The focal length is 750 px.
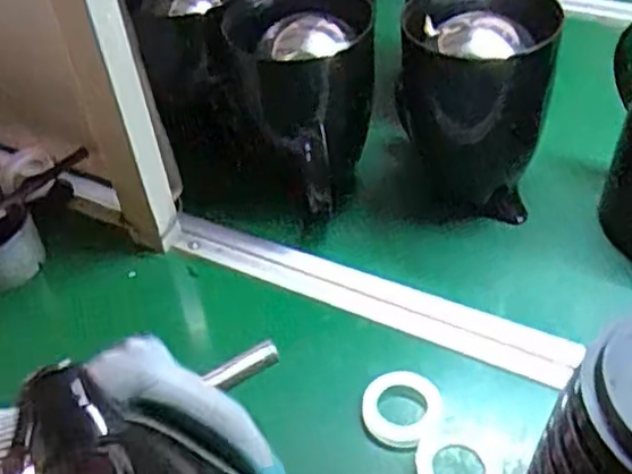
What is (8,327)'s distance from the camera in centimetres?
70.6

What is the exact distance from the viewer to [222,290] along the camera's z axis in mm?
665

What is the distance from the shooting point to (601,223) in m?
0.69

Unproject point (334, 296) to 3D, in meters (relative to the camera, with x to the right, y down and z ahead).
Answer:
(0.016, 0.053, 0.670)

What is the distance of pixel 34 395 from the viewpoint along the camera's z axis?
0.27 metres

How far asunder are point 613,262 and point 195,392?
1.646ft

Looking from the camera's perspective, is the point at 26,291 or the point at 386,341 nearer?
the point at 386,341

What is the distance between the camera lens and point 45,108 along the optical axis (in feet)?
2.60

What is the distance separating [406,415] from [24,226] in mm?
373

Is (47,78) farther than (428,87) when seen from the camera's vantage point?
Yes

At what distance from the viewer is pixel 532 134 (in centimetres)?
65.6

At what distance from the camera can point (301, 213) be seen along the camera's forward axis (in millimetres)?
703

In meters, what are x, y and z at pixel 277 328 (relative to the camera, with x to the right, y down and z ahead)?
(-0.033, 0.078, 0.643)

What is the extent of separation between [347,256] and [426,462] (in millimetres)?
228

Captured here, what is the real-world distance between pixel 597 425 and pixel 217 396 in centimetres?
20.8

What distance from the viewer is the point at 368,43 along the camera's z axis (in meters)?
0.63

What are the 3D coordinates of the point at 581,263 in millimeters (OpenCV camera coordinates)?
(244, 24, 697)

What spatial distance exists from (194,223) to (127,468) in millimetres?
463

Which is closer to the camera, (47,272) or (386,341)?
(386,341)

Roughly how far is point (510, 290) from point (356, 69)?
10.06 inches

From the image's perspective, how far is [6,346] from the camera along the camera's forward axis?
712 millimetres
